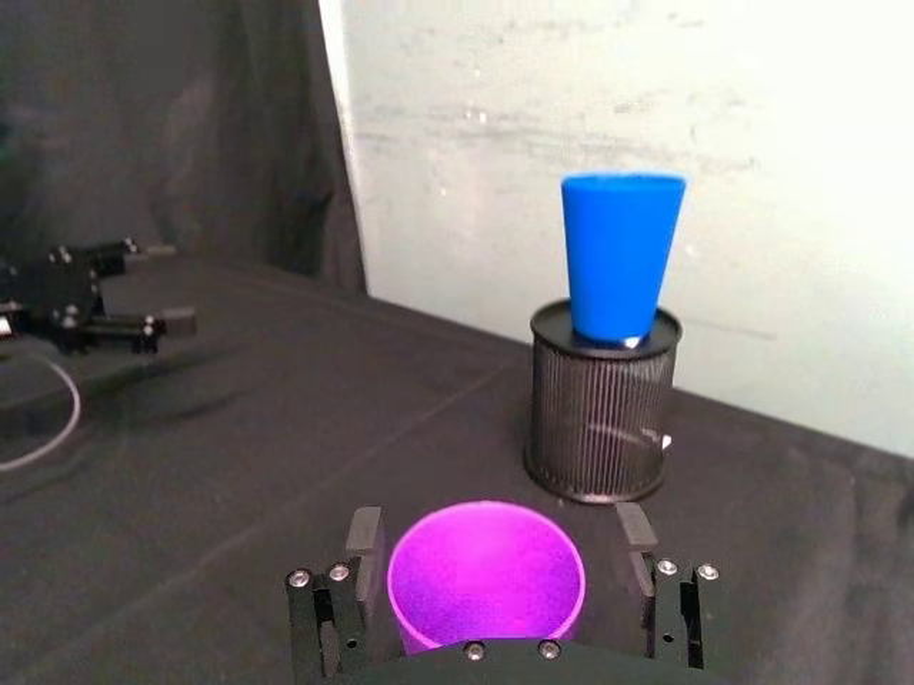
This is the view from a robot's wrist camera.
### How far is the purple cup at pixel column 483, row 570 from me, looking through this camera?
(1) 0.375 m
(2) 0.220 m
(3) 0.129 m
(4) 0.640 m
2

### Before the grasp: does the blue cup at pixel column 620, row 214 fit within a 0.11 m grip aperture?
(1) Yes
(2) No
1

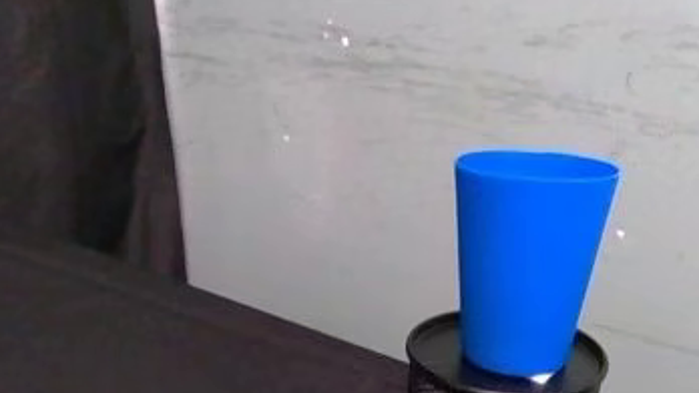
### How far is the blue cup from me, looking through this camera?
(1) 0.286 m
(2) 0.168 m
1

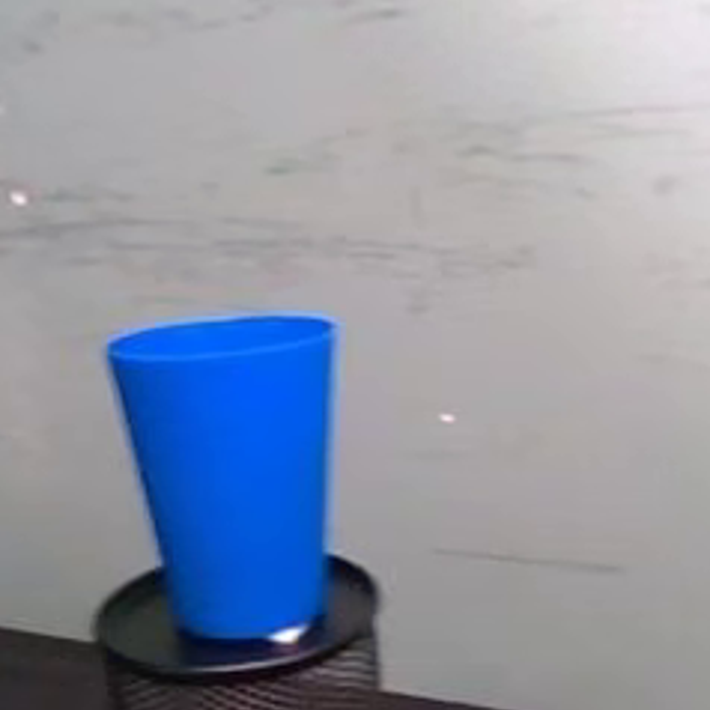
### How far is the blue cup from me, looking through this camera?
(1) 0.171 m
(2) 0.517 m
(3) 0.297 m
3

